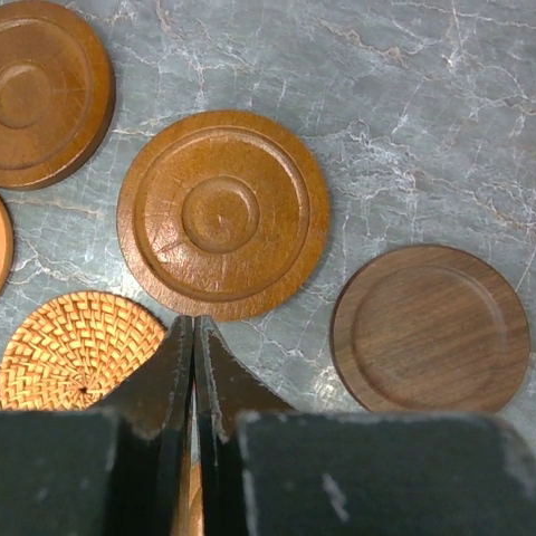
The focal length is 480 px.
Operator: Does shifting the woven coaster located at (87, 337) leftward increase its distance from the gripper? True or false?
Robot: True
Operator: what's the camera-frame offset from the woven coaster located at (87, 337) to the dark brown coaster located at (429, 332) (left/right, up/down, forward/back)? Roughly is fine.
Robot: Right by 17 centimeters, up by 1 centimeter and back by 3 centimeters
